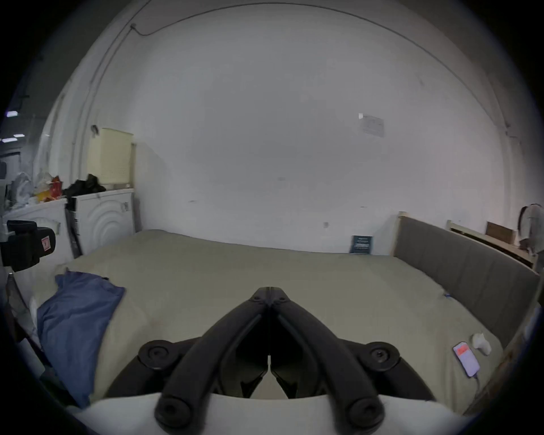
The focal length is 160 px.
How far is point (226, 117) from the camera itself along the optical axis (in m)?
0.987

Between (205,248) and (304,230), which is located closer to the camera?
(205,248)

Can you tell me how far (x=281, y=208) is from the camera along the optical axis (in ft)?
3.562

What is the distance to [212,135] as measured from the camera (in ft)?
3.341

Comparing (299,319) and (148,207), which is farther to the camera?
(148,207)

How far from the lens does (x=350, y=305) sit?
1.655 ft

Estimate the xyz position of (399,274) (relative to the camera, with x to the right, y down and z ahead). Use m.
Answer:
(0.730, 0.322, 0.693)

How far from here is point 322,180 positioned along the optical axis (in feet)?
3.385

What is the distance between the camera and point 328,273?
76.8cm

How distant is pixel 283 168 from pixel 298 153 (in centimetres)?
14.6

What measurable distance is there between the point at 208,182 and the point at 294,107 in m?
0.817

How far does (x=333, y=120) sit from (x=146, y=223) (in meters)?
1.776

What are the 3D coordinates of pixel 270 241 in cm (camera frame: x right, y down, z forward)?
(-1.0, 16.6, 113.3)

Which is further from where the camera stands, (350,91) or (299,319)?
(350,91)

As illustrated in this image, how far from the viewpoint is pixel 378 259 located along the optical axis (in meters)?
0.946

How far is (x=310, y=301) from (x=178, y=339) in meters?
0.463

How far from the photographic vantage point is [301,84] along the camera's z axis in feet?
2.961
